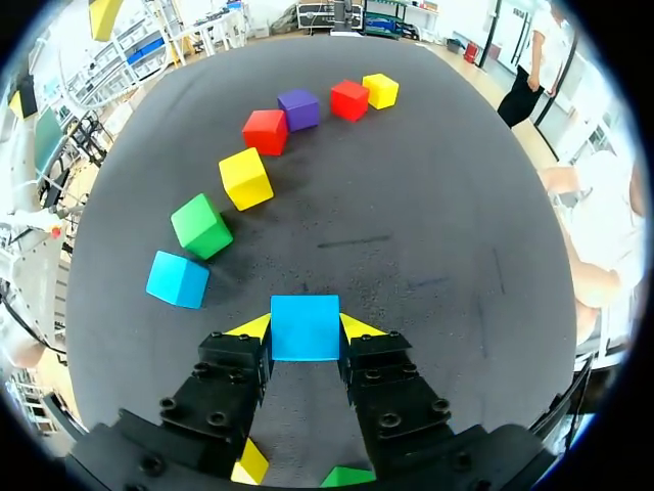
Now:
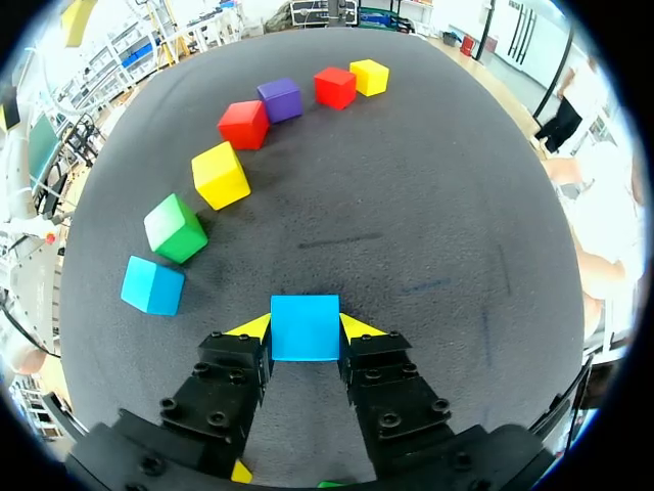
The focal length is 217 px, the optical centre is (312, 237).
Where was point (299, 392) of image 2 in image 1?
[318, 377]
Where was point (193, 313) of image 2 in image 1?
[218, 306]
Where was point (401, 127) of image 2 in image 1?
[408, 139]
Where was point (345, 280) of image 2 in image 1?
[360, 277]
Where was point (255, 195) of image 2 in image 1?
[278, 199]
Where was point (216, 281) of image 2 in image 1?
[241, 276]
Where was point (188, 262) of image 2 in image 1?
[213, 258]
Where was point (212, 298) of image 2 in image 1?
[237, 292]
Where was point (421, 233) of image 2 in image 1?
[425, 237]
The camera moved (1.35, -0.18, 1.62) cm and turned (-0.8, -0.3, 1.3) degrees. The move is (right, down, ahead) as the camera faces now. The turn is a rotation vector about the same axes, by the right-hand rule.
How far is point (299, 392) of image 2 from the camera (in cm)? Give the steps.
Same point in image 1: (318, 377)
Lens distortion: too large to triangulate
Depth: about 9.9 cm
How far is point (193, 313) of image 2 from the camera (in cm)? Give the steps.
Same point in image 1: (218, 306)
Lens distortion: too large to triangulate
Depth: about 11.8 cm
